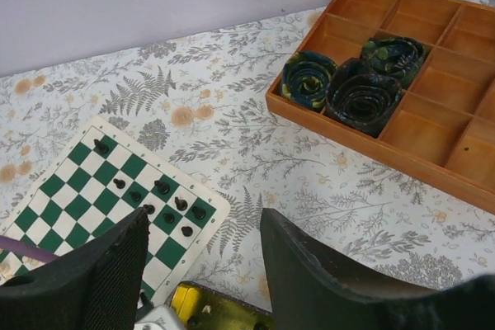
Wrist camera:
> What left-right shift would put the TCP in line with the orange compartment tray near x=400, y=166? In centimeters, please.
right: 26.1
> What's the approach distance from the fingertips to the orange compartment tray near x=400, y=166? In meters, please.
0.232
